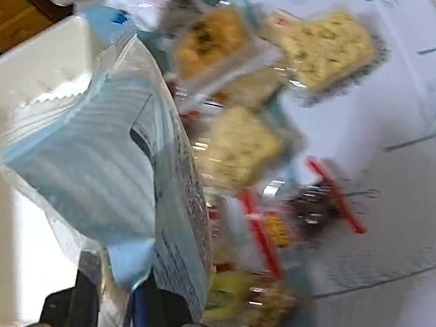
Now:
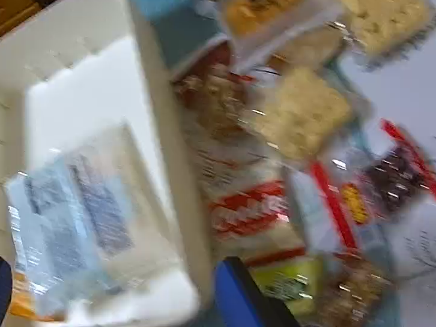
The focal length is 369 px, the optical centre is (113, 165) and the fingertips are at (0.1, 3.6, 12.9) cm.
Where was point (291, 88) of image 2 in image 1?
[225, 126]
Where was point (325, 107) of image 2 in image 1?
[254, 144]
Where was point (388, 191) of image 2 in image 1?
[307, 220]
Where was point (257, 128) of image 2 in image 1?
[196, 159]
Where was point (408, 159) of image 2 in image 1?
[328, 193]
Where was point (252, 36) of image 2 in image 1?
[195, 78]
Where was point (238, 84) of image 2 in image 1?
[184, 119]
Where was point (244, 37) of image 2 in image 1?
[188, 78]
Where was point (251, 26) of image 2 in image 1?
[196, 68]
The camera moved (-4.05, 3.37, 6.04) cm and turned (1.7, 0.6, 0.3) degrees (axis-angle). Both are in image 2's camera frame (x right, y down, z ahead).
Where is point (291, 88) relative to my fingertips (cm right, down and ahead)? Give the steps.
Match in image 1: (225, 126)
Lens distortion: too large to triangulate
Depth ≈ 25.6 cm
Right of the camera ≈ 13.7 cm
Down from the camera ≈ -6.0 cm
Offset = (right, down, depth) − fingertips = (13.7, -6.0, 25.6) − (0.1, 3.6, 12.9) = (13.6, -9.6, 12.7) cm
If I closed now, would that point be between the fingertips? no
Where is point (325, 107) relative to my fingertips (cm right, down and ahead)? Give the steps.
Match in image 1: (254, 144)
Lens distortion: too large to triangulate
Depth ≈ 23.9 cm
Right of the camera ≈ 15.8 cm
Down from the camera ≈ -4.4 cm
Offset = (right, down, depth) − fingertips = (15.8, -4.4, 23.9) − (0.1, 3.6, 12.9) = (15.7, -8.0, 11.0) cm
If I closed now, would that point be between the fingertips? no
